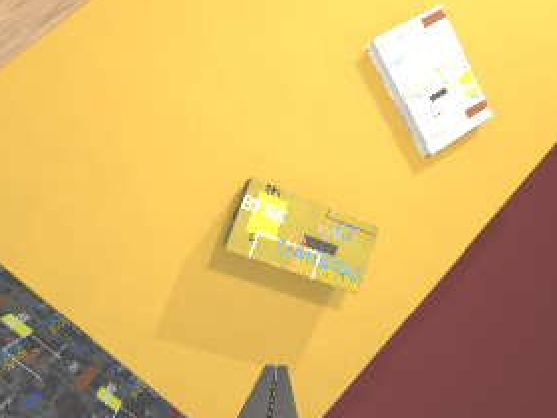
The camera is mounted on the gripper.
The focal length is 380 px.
1. Distance-wise, which is closer to the fingertips: the box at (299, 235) or the spot at (251, 339)?
The box is nearer.
2. Measure the gap from the fingertips to the spot at (376, 331). Give it in centimetres. A rough figure will do.
About 42 centimeters from the spot at (376, 331).
3. Estimate the vertical offset, in the gripper's own frame, from the end-effector axis to the spot at (279, 80). Give it in centimetres. A rough figure will do.
You need 18 centimeters up.
